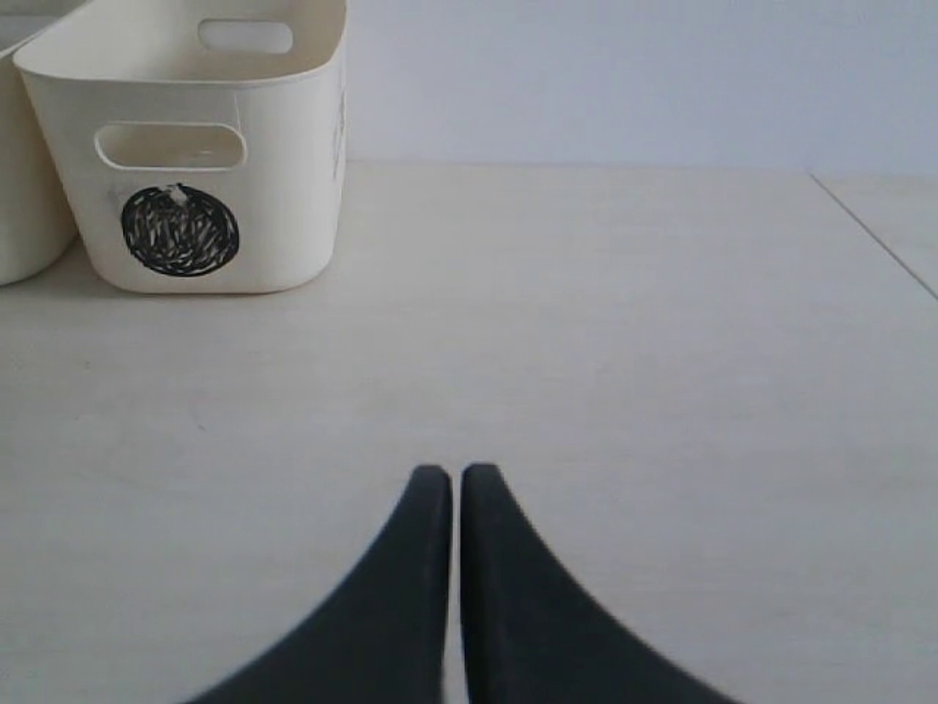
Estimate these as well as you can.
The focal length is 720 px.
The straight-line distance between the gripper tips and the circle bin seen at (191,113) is 34 cm.
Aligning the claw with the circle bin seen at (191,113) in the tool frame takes 14 cm left and 4 cm up.
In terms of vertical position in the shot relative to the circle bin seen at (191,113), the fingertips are further down.
